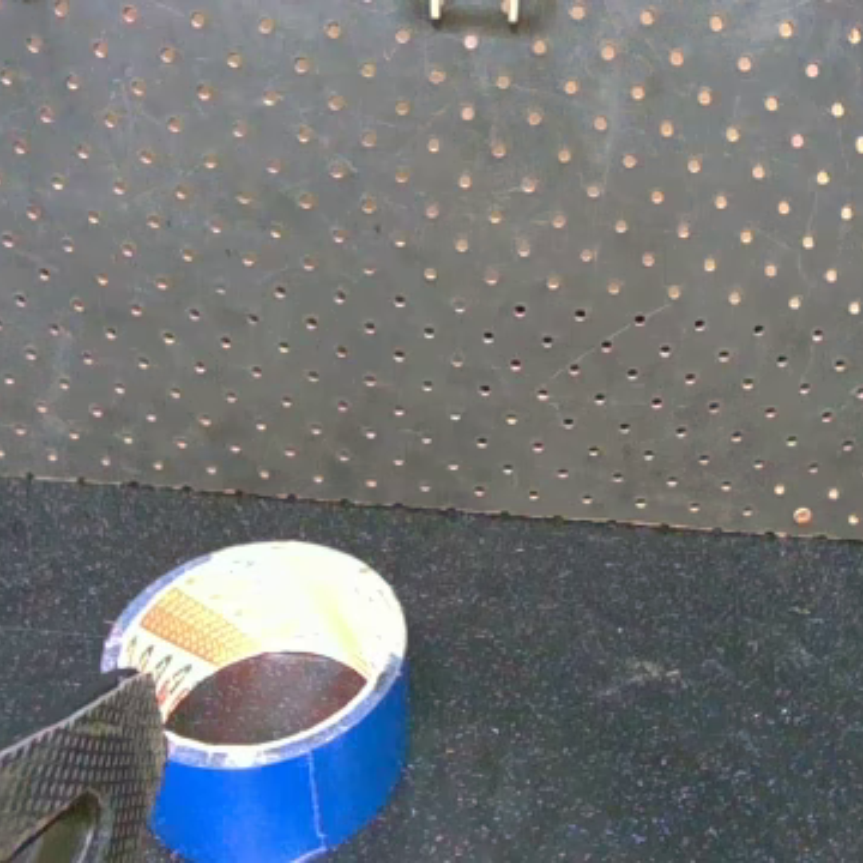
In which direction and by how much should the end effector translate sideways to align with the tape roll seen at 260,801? 7.3 cm left
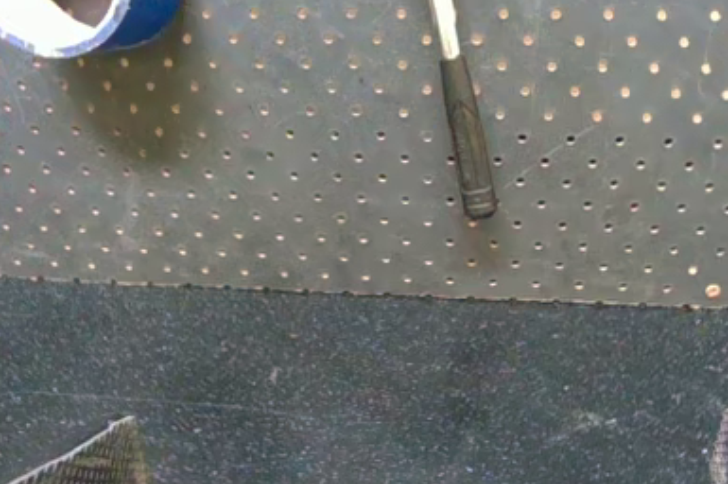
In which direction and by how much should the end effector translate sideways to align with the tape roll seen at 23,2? 20.5 cm left
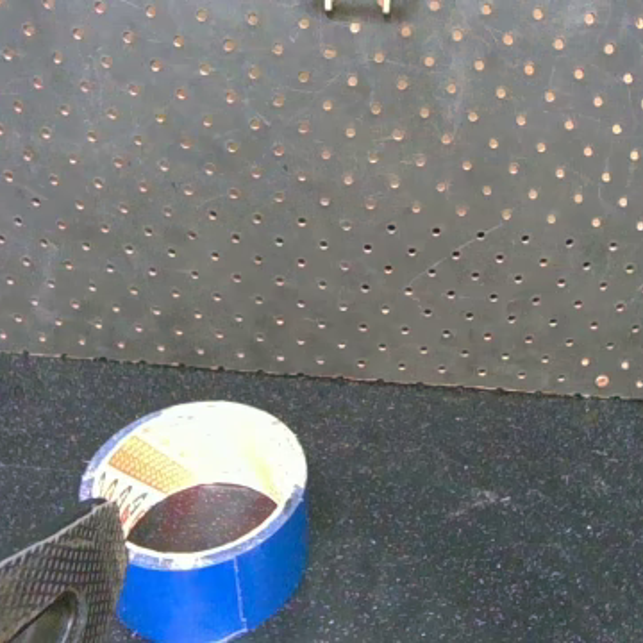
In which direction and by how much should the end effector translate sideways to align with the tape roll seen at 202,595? 7.2 cm left
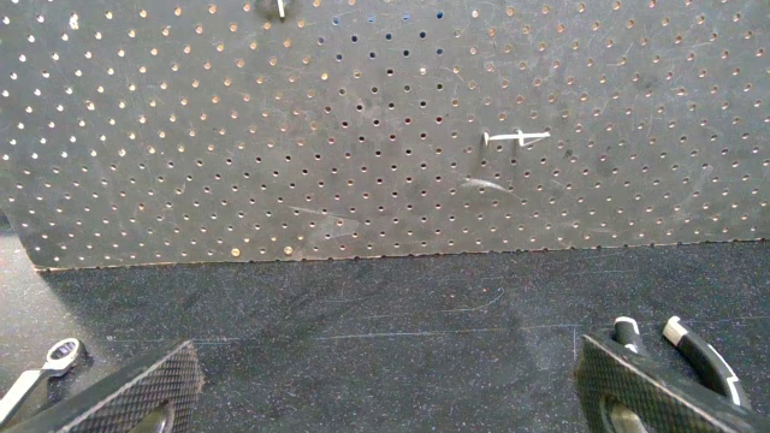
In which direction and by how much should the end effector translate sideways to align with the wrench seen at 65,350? 25.0 cm left
